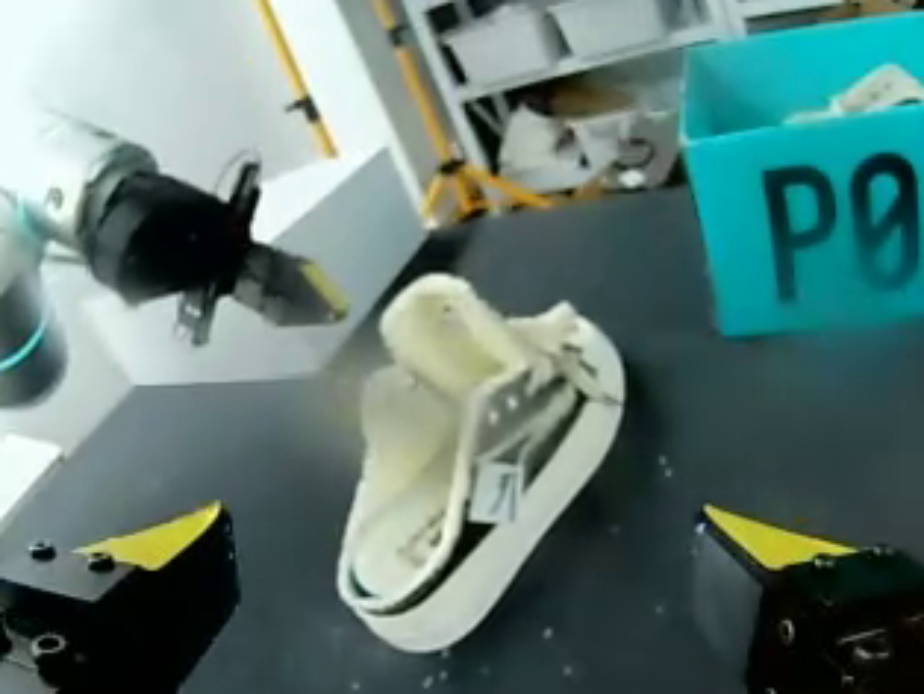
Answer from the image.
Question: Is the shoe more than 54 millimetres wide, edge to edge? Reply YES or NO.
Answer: YES

